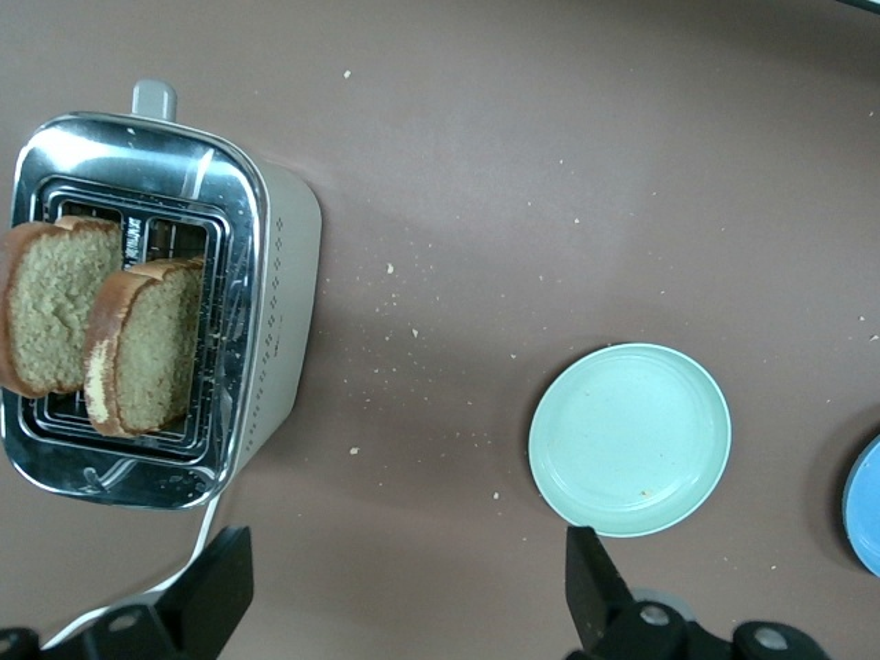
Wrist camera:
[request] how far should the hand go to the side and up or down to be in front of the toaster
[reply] 0.144 m to the left, 0.133 m up
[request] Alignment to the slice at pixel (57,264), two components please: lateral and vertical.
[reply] 0.210 m to the left, 0.090 m up
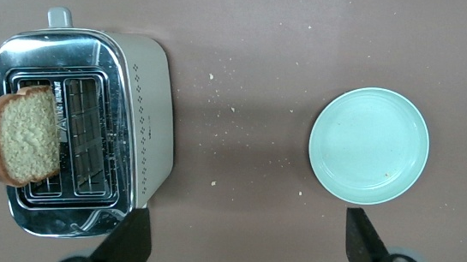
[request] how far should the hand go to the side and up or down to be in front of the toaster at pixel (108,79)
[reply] 0.171 m to the left, 0.055 m up
